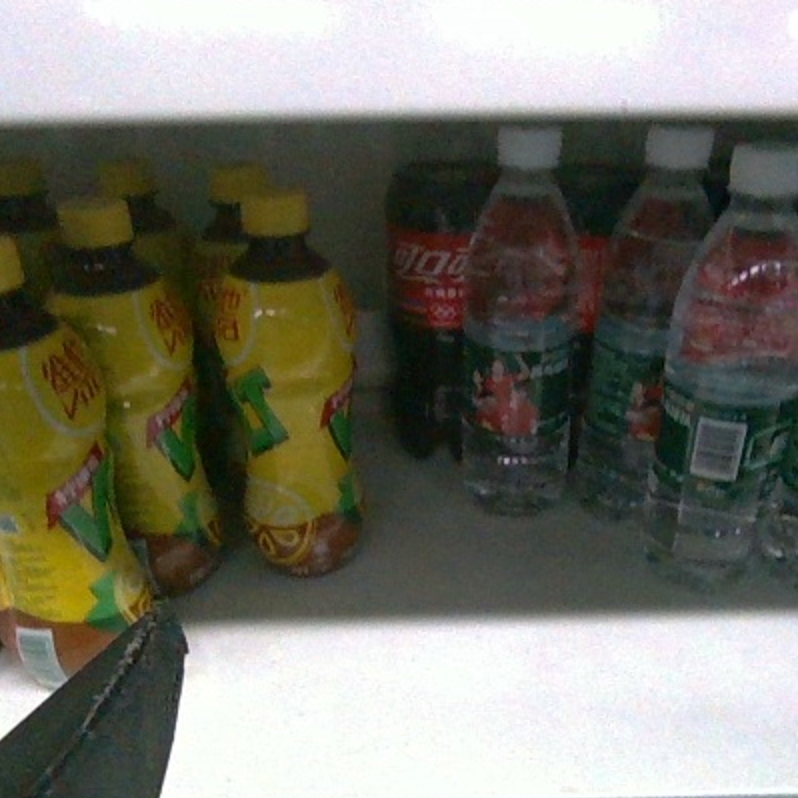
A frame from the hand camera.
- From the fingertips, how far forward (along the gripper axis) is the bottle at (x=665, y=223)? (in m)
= 0.337
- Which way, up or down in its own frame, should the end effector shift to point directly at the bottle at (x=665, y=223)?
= down
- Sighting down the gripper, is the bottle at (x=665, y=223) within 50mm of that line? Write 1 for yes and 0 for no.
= 0
